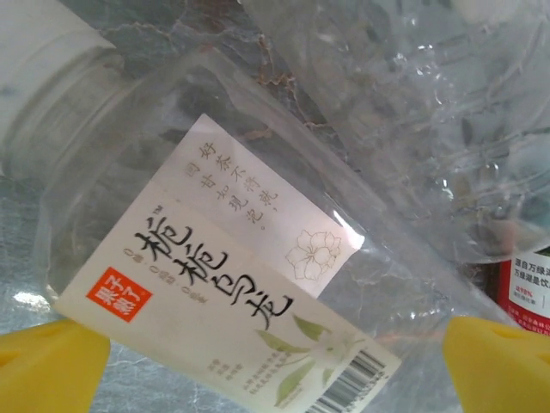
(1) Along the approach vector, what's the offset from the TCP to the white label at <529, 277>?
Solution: 3.6 cm.
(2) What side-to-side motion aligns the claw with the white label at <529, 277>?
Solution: For the white label at <529, 277>: 9.7 cm right.
